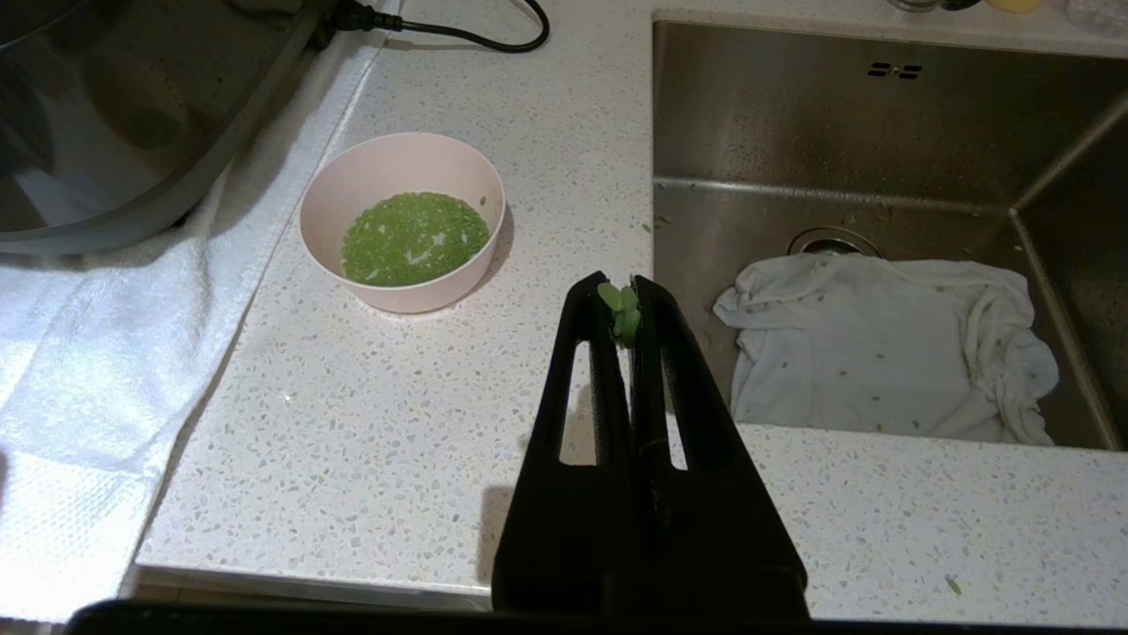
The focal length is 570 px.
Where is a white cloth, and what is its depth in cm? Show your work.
Location: (891, 347)
Edge pixels: (739, 335), (1052, 356)
Size in pixels = √((1052 - 739)² + (356 - 335)²) = 314 px
Actual size ≈ 29.8 cm
Distance from the camera = focal length · actual size / size in pixels = 570 · 29.8 / 314 = 54.1 cm
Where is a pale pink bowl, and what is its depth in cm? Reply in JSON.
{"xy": [412, 161], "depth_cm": 36.6}
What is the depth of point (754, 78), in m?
0.549
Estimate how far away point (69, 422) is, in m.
0.301
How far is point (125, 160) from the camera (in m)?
0.278
